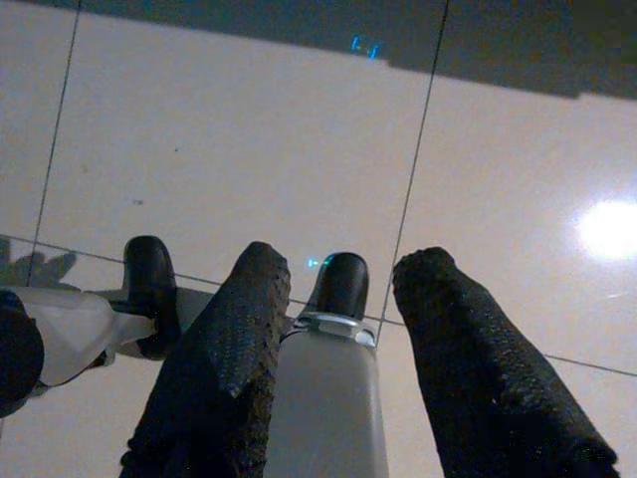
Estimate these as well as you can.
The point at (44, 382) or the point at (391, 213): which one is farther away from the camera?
The point at (391, 213)

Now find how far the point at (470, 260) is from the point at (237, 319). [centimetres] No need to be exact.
About 57cm

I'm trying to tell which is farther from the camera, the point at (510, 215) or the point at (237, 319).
The point at (510, 215)

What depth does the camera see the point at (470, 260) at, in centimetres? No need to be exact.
About 59cm

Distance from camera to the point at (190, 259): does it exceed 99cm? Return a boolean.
False

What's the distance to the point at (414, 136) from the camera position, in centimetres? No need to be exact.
About 59cm

